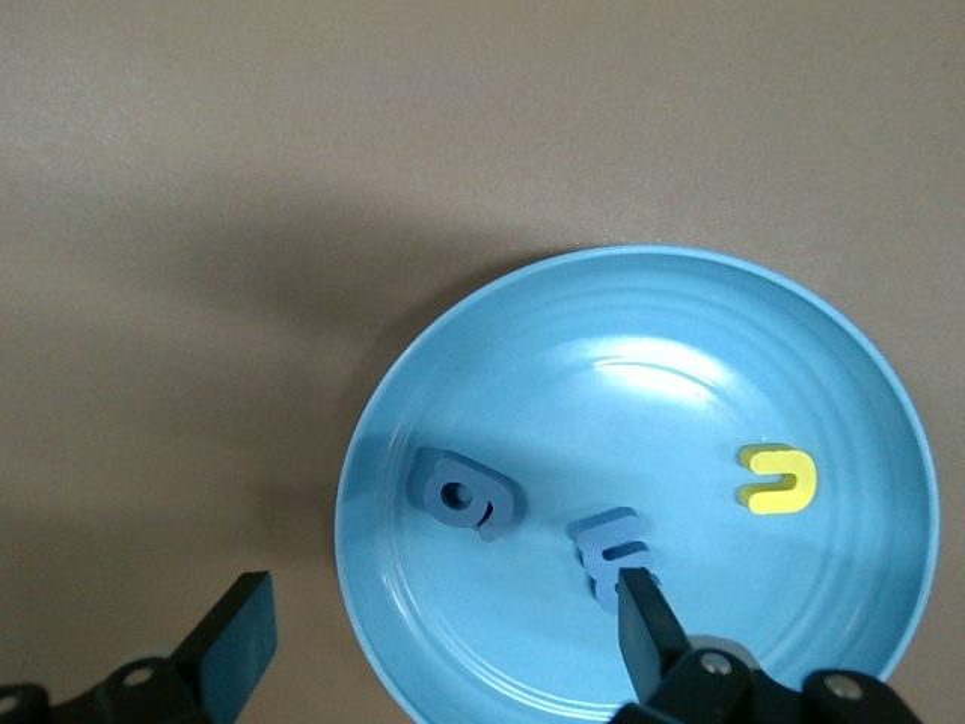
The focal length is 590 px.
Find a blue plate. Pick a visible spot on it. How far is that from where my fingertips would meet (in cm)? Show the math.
Where the fingertips would meet: pixel (447, 576), depth ≈ 16.4 cm
Blue plate: pixel (611, 376), depth ≈ 20.2 cm
Ahead = object depth − fingertip depth = 20.2 − 16.4 = 3.8 cm
Right of the fingertips ≈ 5.4 cm
Down from the fingertips ≈ -5.6 cm
Total distance = √(ahead² + right² + down²) = √(3.8² + 5.4² + (-5.6)²) = 8.7 cm
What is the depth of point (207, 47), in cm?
19.4
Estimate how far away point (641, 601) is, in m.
0.129
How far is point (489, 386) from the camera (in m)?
0.202
